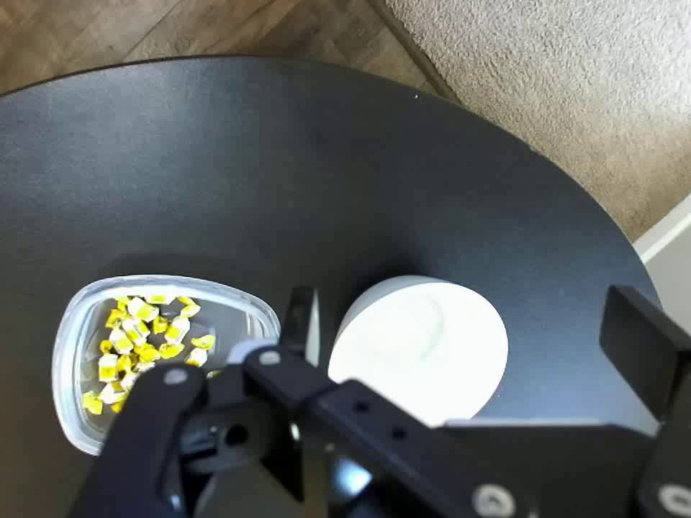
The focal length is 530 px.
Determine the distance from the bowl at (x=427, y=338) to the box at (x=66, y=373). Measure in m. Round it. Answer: About 0.32 m, straight-line.
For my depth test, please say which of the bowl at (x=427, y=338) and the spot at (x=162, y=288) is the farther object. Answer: The farther one is the bowl at (x=427, y=338).
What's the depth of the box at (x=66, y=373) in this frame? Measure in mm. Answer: Maybe 432 mm.
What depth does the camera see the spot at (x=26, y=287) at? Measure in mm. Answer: 434 mm or so.
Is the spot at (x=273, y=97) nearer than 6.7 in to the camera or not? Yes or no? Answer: no
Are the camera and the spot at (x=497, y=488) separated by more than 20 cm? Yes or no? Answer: no
